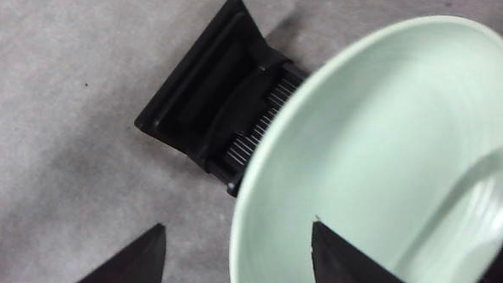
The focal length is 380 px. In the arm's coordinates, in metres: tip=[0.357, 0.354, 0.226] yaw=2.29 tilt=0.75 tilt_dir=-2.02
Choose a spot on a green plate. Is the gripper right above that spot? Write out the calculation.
Green plate: pixel (366, 153)
Going straight down, the gripper lands at: (294, 247)
Gap right in the image ≈ 0.040 m
Gap up in the image ≈ 0.049 m
Image right, in the arm's axes = (cos(yaw), sin(yaw)) = (cos(2.29), sin(2.29)) = (-0.659, 0.752)
Image up, in the arm's axes = (-sin(yaw), cos(yaw)) = (-0.752, -0.659)
Move = gap right × image right + gap up × image up = 0.040 × (-0.659, 0.752) + 0.049 × (-0.752, -0.659) = (-0.063, -0.002) m
Target = tip + move = (0.357, 0.354) + (-0.063, -0.002) = (0.294, 0.352) m
Length of the move = √((-0.063)² + (-0.002)²) = 0.063 m
Lined up (within 0.02 m)? 0.063 ≥ 0.02, so no
